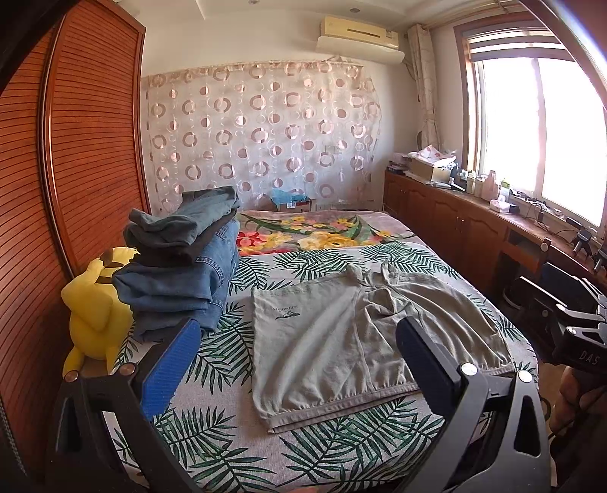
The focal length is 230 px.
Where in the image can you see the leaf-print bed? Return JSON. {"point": [213, 429]}
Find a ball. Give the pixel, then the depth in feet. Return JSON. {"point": null, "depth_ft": null}
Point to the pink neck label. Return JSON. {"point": null}
